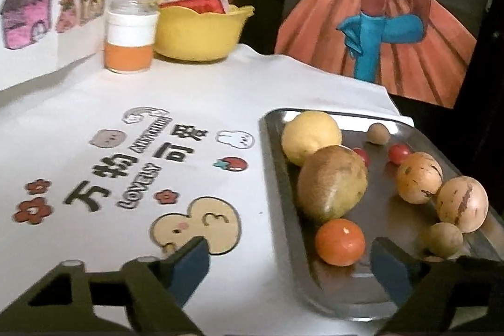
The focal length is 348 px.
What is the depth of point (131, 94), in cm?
41.5
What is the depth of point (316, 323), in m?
0.179
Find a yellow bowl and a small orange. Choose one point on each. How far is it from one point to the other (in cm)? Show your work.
Yellow bowl: at (203, 33), depth: about 52.8 cm
Small orange: at (339, 241), depth: about 21.7 cm
Difference across the image: about 31.0 cm
Depth difference = 52.8 - 21.7 = 31.1 cm
Distance = sqrt(difference across the image^2 + depth difference^2) = sqrt(31.0^2 + 31.1^2) = 43.9 cm
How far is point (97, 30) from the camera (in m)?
0.430
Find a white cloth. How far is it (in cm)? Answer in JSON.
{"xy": [53, 124], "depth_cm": 30.1}
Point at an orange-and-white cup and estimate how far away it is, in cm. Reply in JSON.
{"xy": [131, 37], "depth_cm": 44.8}
